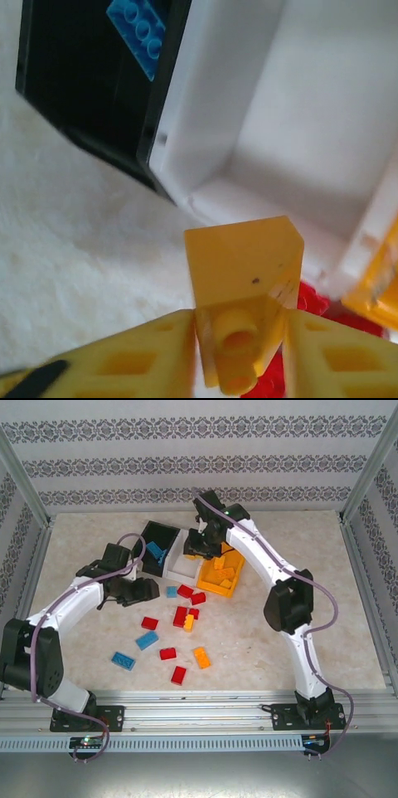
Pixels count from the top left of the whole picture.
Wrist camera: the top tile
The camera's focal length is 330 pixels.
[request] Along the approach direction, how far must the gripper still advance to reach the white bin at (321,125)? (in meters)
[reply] approx. 0.142 m
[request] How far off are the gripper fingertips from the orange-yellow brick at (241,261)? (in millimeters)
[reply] approx. 21 mm
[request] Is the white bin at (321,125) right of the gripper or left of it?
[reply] right
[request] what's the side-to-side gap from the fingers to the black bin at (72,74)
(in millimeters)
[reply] left 123 mm
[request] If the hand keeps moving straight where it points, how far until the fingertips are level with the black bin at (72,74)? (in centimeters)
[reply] approx. 18.7 cm
